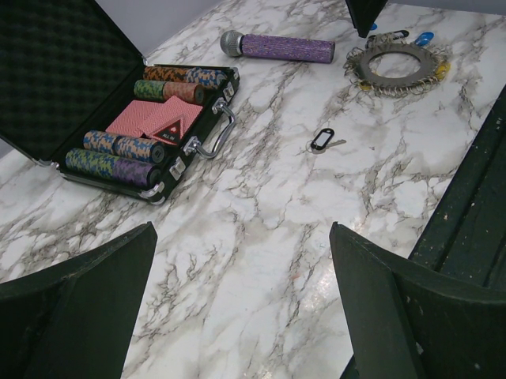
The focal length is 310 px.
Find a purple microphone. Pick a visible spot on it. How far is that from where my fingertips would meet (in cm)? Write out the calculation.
Where the fingertips would meet: at (241, 232), depth ≈ 14.9 cm
Purple microphone: at (236, 43), depth ≈ 62.7 cm
Ahead = object depth - fingertip depth = 62.7 - 14.9 = 47.8 cm
Right of the fingertips ≈ -3.3 cm
Down from the fingertips ≈ -32.3 cm
Straight-line distance = √(ahead² + right² + down²) = √(47.8² + (-3.3)² + (-32.3)²) = 57.8 cm
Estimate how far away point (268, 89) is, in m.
0.570
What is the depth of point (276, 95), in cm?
55.4
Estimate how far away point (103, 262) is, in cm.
9.9
